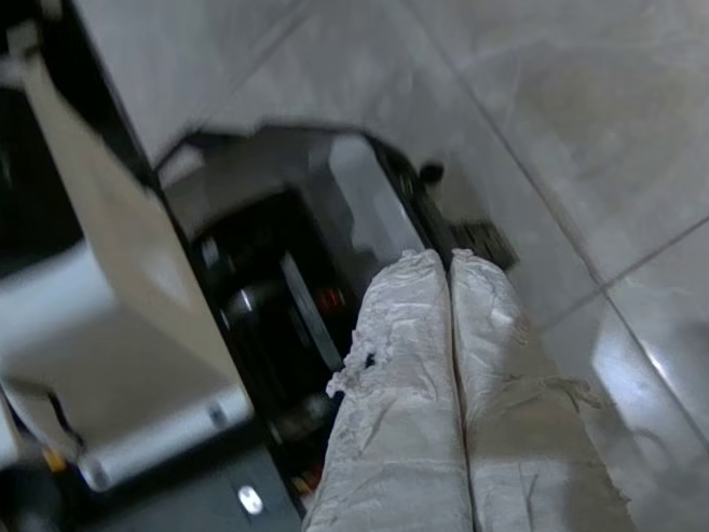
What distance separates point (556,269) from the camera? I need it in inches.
I'd estimate 31.9 in.
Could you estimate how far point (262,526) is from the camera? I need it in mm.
Estimated at 505 mm.
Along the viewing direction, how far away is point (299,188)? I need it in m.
It's 0.747 m away.
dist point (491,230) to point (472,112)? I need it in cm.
Straight line: 16.4 cm.
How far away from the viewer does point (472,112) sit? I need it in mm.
Approximately 878 mm.
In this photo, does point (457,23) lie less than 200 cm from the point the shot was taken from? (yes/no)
Yes
